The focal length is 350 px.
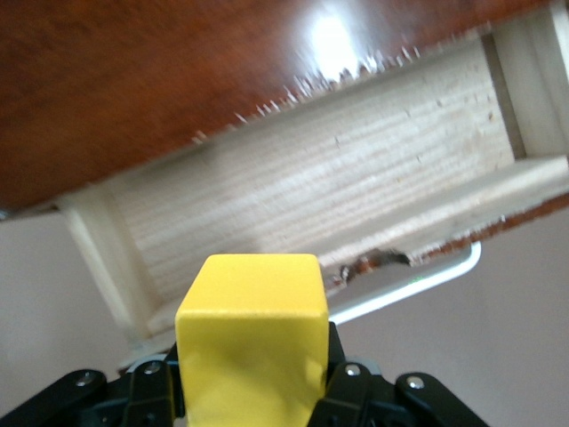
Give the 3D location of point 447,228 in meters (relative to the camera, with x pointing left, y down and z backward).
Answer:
(-0.101, 0.008, -0.216)

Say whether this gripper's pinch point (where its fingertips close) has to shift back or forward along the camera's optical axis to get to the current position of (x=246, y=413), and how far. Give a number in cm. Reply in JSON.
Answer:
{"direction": "back", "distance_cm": 4.3}

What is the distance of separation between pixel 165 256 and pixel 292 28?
0.607 ft

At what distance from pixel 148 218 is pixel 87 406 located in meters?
0.173

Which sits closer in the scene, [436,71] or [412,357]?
[436,71]

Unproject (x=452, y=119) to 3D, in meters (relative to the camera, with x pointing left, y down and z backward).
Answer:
(-0.123, -0.071, -0.254)

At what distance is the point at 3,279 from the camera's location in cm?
33.2

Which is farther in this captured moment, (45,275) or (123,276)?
(45,275)

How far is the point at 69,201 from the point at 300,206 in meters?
0.150

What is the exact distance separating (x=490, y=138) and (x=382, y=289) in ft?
0.459

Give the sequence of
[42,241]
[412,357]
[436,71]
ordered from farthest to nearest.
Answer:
1. [412,357]
2. [42,241]
3. [436,71]

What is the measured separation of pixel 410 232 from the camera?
0.735ft

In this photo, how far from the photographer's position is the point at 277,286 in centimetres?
13.0

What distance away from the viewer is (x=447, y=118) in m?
0.254

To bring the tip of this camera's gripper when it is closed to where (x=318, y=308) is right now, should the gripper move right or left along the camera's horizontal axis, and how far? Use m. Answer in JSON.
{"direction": "right", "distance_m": 0.022}

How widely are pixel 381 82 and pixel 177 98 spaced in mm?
154

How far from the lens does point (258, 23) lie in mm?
159

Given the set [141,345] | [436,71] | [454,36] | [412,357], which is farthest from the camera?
[412,357]

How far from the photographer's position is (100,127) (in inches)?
6.53

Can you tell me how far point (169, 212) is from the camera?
0.259 m

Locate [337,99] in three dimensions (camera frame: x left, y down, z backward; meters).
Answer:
(-0.037, -0.084, -0.250)

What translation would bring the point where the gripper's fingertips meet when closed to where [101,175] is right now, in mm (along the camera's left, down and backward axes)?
(81, -79, -5)

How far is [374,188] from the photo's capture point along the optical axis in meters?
0.259

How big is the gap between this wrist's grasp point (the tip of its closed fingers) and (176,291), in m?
0.127

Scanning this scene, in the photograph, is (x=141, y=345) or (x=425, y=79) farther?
(x=425, y=79)

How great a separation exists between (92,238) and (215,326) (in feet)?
0.455

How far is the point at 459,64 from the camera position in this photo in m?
0.249
